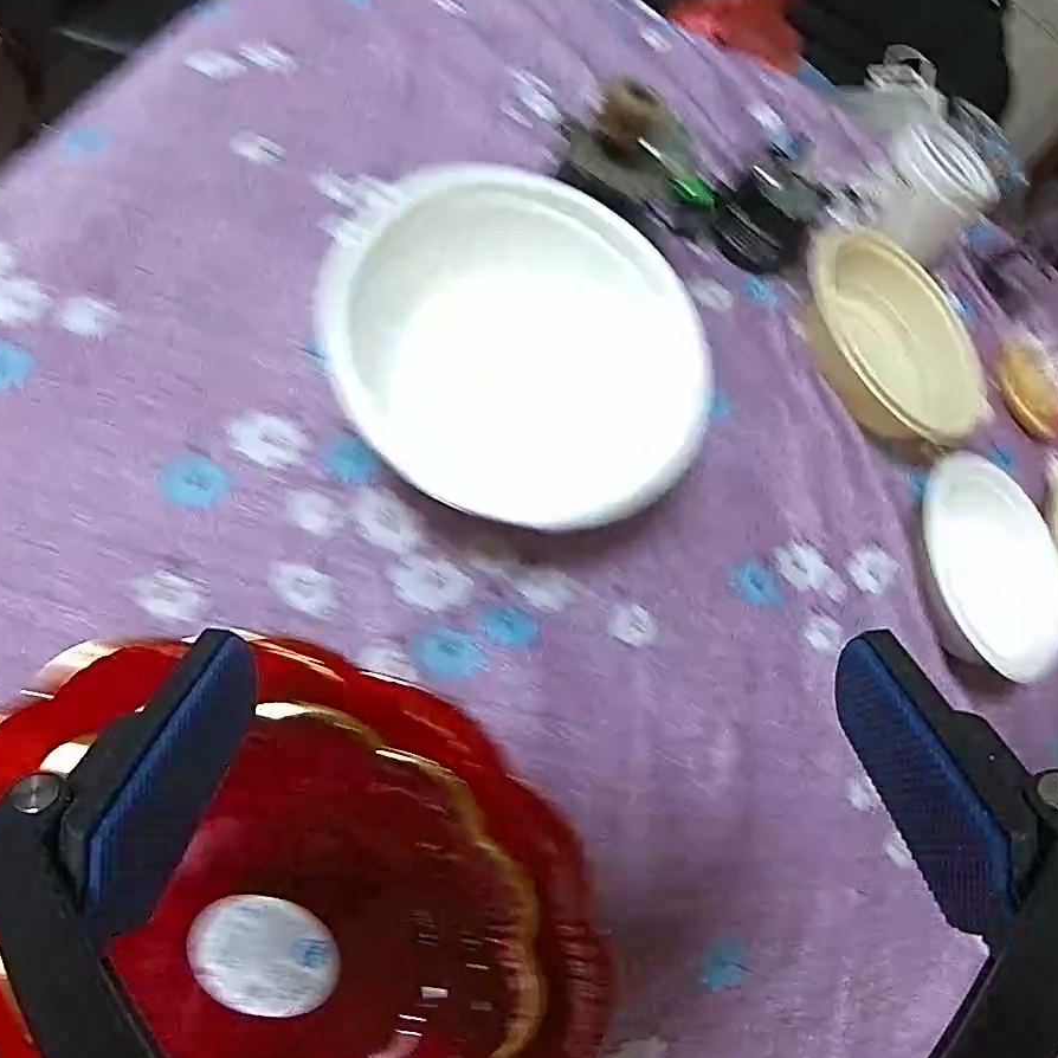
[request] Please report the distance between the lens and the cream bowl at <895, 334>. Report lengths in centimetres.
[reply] The camera is 45.9 centimetres from the cream bowl at <895, 334>.
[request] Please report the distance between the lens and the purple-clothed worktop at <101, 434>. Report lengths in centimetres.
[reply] The camera is 23.5 centimetres from the purple-clothed worktop at <101, 434>.
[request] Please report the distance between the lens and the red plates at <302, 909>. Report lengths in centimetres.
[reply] The camera is 18.5 centimetres from the red plates at <302, 909>.
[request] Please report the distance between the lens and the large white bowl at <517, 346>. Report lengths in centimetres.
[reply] The camera is 31.9 centimetres from the large white bowl at <517, 346>.
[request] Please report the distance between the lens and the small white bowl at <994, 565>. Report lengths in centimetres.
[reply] The camera is 37.4 centimetres from the small white bowl at <994, 565>.
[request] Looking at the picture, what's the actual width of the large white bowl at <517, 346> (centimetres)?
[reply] Probably around 15.7 centimetres.
